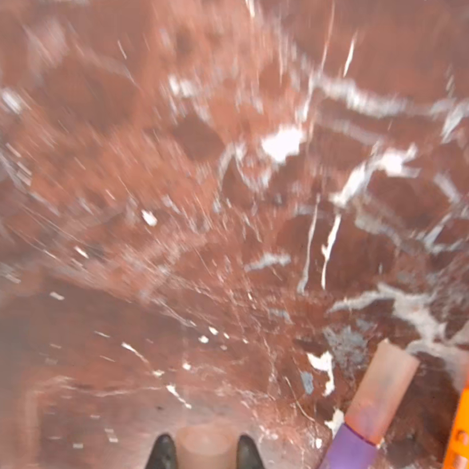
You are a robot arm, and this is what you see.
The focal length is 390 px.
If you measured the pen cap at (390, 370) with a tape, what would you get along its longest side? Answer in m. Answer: 0.036 m.
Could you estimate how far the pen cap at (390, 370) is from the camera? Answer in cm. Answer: 15.5 cm.
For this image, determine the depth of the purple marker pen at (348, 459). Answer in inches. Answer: 5.9 in.
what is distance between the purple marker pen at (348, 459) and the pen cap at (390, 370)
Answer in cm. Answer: 3.6 cm.
